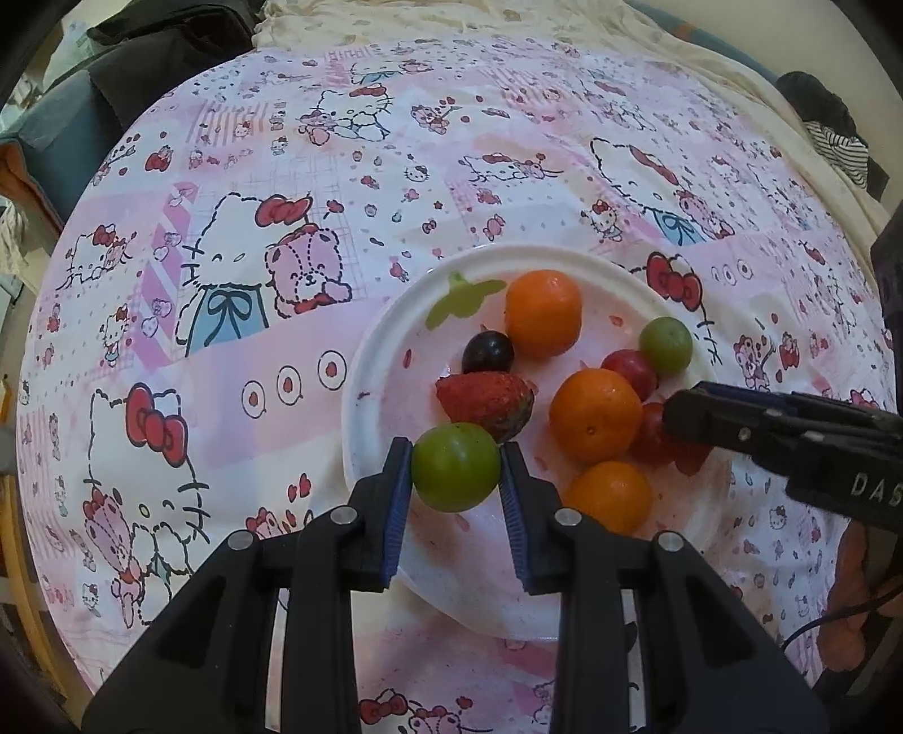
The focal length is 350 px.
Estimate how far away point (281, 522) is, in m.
0.133
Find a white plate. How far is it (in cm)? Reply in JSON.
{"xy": [361, 362], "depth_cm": 14.6}
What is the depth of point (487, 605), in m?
0.108
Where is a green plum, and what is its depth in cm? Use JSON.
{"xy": [455, 468], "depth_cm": 10.6}
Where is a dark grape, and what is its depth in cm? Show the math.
Pixel: (488, 352)
Edge pixels: (463, 352), (513, 350)
Span in the image = √((513 − 463)² + (352 − 350)²) = 50 px
Actual span ≈ 2.4 cm
Distance from the camera = focal length × actual span / span in the image = 350 × 2.4 / 50 = 16.8 cm
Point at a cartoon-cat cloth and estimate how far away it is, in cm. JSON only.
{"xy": [226, 236], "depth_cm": 18.3}
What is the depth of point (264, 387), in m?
0.151
